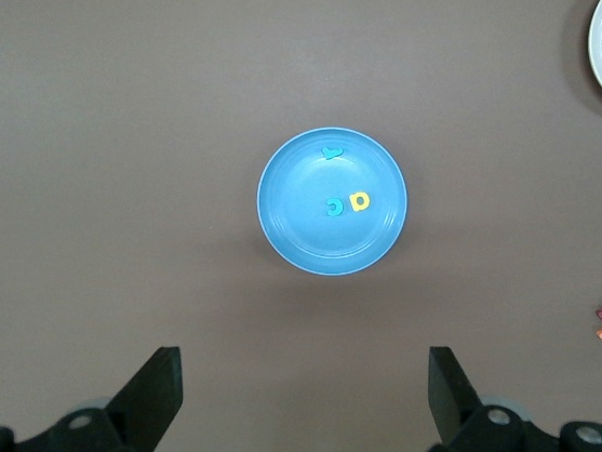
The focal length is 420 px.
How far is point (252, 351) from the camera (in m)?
0.606
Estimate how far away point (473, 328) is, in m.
0.599
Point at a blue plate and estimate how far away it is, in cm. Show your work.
Position in the image: (333, 189)
Edges: (257, 201), (406, 201)
Apparent size = 406 − 257 = 149 px
Real size ≈ 19.7 cm
Depth = focal length × real size / apparent size = 420 × 19.7 / 149 = 55.5 cm
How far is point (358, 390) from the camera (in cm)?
61.3
